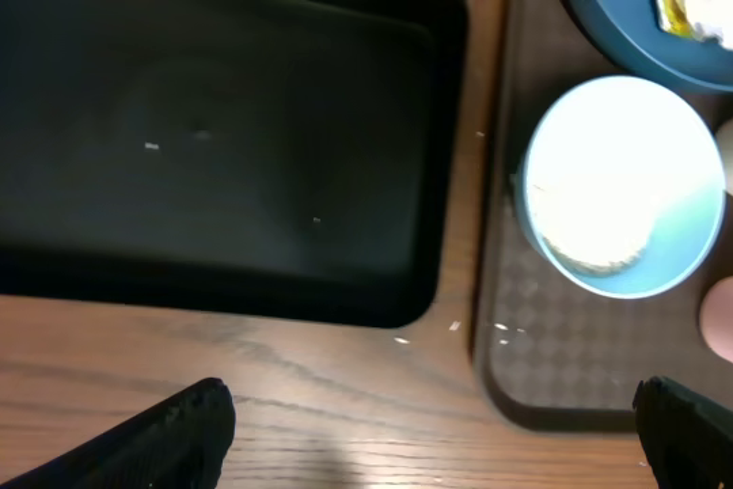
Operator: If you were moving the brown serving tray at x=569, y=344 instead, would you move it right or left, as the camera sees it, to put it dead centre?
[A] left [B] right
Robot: A
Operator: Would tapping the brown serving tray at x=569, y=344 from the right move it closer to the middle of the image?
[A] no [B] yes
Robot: B
